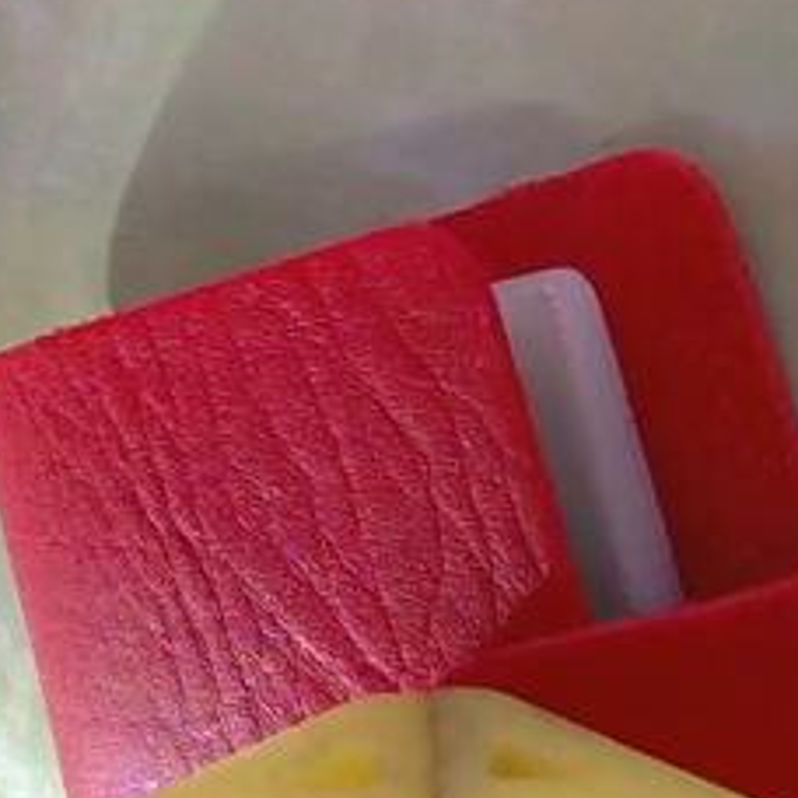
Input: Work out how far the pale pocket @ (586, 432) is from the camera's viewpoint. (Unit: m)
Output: The camera is 0.096 meters from the pale pocket @ (586, 432).
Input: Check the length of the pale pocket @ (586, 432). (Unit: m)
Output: Around 0.025 meters long.
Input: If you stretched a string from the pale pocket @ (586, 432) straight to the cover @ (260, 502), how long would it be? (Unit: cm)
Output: Just about 2.9 centimeters.
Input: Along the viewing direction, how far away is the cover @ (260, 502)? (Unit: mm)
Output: That's 109 millimeters.
